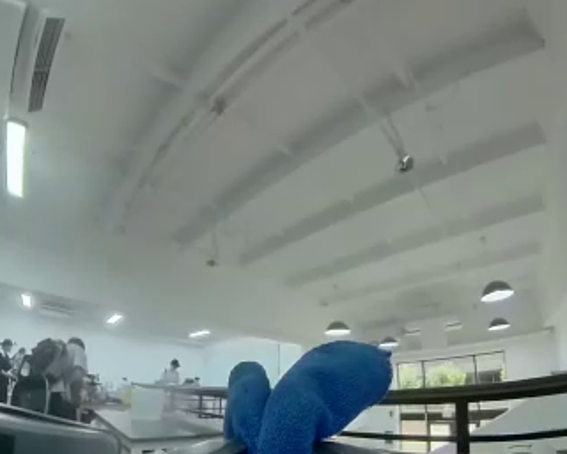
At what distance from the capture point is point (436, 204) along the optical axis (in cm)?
377.6

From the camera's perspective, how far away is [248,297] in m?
5.11

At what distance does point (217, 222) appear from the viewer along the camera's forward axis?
3946 mm

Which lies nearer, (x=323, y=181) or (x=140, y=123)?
(x=140, y=123)

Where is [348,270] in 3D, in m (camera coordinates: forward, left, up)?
(5.040, -1.238, -0.792)

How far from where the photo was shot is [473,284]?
4739 mm

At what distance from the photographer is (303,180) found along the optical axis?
3.62 meters

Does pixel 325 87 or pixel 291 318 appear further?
pixel 291 318

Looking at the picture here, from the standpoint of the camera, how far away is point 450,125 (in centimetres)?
281.3

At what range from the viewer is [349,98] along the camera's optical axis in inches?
105.58

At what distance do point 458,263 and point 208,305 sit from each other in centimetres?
480.9

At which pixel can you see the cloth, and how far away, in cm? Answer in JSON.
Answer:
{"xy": [300, 408], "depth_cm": 8.5}

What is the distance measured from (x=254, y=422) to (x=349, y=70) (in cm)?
287.7

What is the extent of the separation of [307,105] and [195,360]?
169.46 inches

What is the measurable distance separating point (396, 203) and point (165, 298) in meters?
3.99

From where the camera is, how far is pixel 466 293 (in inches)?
193.60

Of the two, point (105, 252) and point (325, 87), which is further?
point (105, 252)

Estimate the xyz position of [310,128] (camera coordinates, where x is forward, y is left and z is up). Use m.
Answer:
(2.974, -0.291, 1.065)
